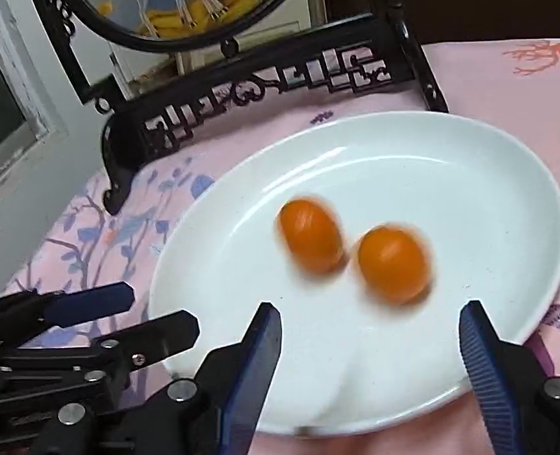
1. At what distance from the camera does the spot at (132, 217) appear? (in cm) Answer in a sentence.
It's roughly 42 cm from the lens.
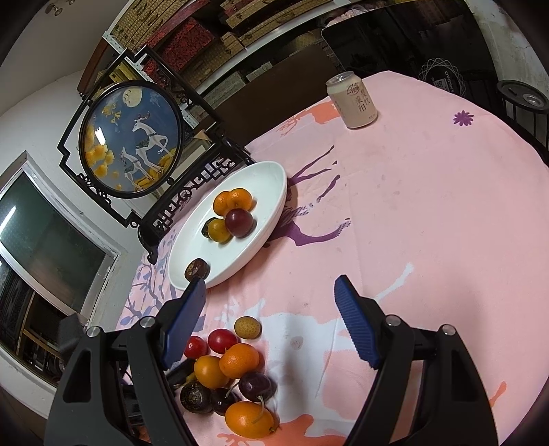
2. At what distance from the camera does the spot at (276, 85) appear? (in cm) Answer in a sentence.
It's roughly 92 cm from the lens.
